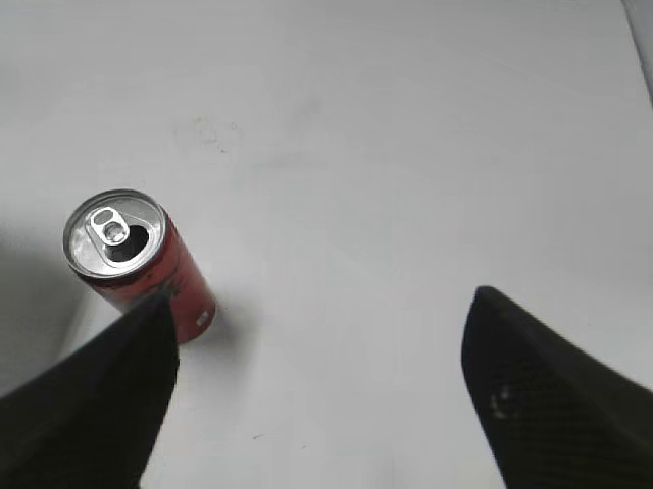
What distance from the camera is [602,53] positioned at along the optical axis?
20.54 inches

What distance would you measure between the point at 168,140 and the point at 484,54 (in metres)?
0.327

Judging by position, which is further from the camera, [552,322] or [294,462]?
[552,322]

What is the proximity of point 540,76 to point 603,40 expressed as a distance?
0.095m

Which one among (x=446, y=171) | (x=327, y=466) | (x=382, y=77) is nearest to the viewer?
(x=327, y=466)

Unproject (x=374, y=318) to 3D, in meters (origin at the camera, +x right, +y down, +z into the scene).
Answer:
(0.035, 0.070, 0.376)

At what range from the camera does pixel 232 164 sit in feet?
1.459

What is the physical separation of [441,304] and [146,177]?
0.270m

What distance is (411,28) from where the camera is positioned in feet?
1.766

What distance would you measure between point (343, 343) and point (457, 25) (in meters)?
0.371

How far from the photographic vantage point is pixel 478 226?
0.417 meters

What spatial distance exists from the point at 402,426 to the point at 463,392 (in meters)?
0.049

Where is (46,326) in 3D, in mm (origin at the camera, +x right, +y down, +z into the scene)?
(-208, 74, 372)

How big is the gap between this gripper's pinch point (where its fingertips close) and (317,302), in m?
0.263

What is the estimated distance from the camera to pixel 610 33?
0.538 meters

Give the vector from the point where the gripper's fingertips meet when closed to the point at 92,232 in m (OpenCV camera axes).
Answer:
(-0.119, -0.022, 0.135)

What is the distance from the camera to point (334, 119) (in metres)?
0.473

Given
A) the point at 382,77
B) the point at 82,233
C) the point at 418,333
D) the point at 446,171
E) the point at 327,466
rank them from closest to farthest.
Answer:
the point at 82,233, the point at 327,466, the point at 418,333, the point at 446,171, the point at 382,77

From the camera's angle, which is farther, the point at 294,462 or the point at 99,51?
the point at 99,51

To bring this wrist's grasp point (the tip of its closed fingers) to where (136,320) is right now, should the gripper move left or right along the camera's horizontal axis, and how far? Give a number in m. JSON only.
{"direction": "left", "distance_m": 0.037}

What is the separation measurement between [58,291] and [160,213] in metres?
0.178

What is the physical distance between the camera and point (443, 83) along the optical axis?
49.8 cm

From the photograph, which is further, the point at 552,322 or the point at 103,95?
the point at 103,95

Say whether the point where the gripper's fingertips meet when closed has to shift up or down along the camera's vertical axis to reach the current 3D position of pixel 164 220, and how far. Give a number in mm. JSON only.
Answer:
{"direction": "up", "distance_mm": 28}

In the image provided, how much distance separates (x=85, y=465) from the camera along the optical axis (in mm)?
75

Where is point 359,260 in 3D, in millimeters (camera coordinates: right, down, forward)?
(25, 27, 400)

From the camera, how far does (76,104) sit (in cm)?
47.7
